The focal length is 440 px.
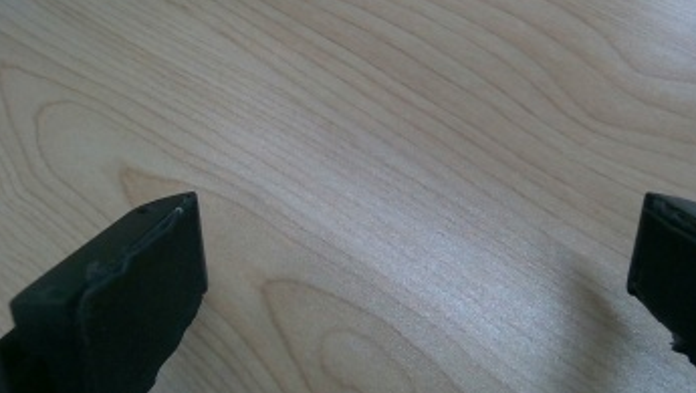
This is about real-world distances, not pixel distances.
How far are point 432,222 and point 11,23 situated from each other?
17.1 centimetres

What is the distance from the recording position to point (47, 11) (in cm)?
16.9

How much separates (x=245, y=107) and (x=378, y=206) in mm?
54

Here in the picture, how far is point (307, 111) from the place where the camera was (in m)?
0.14

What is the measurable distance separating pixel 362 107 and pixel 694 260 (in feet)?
0.31

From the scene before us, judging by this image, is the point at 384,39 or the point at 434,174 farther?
the point at 384,39

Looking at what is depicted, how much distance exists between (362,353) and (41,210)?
0.327ft

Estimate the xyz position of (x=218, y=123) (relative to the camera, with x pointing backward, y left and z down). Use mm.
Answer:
(-137, 40, -23)

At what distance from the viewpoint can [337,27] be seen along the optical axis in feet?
0.49

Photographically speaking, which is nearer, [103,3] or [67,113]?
[67,113]

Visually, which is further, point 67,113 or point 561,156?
point 67,113

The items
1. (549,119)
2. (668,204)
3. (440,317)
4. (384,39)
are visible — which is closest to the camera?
(668,204)

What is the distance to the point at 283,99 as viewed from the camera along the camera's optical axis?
0.14 metres

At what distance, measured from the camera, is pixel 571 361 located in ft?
0.32

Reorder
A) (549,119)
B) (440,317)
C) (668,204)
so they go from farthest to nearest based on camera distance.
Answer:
(549,119) → (440,317) → (668,204)

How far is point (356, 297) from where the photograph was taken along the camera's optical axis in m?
0.11

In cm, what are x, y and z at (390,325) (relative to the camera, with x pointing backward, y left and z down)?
(-10.6, -1.0, 3.1)

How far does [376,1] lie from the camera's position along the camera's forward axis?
15.5 centimetres

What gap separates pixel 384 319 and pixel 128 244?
6.0cm

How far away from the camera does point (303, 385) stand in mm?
102

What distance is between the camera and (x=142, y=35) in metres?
0.16

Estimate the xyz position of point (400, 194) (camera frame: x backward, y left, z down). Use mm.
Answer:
(-121, -15, -1)
